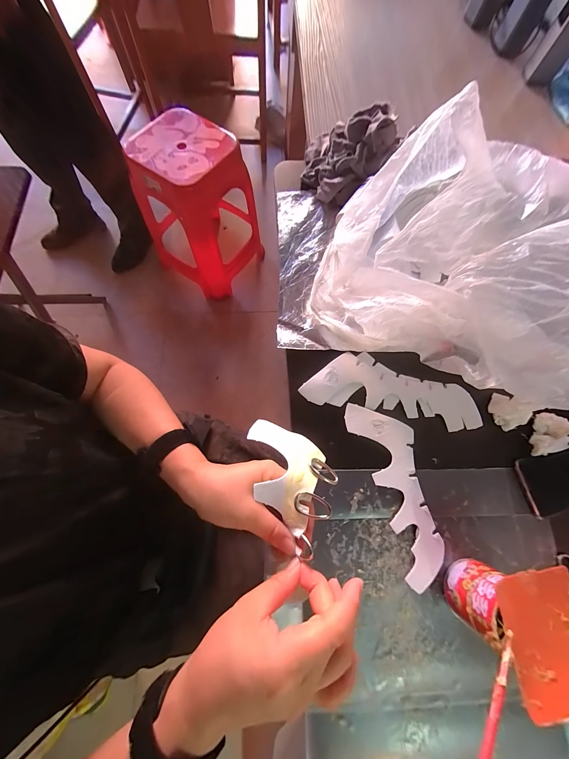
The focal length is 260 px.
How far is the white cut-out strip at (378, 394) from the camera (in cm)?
35.3
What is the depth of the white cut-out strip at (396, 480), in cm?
31.9
